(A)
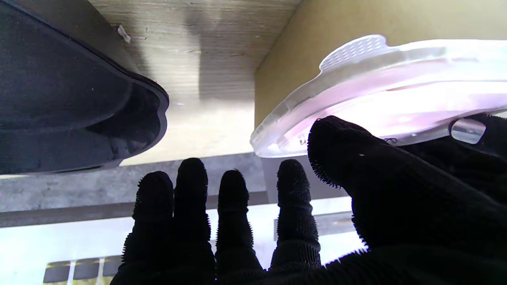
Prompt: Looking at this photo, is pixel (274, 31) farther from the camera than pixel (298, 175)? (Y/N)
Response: N

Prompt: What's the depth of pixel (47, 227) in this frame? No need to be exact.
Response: about 326 mm

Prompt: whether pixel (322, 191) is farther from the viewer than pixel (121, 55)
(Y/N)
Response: Y

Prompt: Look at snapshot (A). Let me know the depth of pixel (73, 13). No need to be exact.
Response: about 61 mm

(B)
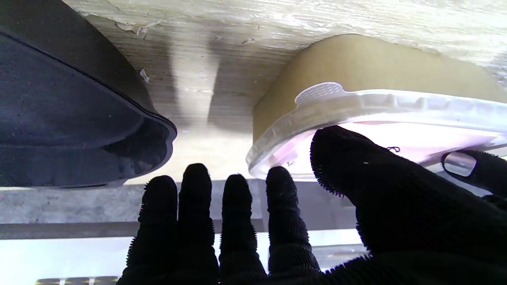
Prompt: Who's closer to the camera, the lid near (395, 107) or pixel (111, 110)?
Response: the lid near (395, 107)

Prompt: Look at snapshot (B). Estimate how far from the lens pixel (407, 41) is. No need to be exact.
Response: about 108 mm

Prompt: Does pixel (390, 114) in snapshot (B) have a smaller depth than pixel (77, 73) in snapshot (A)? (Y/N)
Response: Y

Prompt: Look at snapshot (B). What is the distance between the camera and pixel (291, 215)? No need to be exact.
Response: about 124 mm

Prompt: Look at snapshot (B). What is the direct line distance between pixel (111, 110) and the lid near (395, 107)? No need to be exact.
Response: about 157 mm

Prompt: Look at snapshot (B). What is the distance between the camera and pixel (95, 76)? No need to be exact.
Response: about 64 mm

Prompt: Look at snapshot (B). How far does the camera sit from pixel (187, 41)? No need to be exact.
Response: about 97 mm

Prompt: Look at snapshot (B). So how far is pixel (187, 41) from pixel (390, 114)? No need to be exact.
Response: about 90 mm

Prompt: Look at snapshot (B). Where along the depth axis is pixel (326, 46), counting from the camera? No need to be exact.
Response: about 100 mm

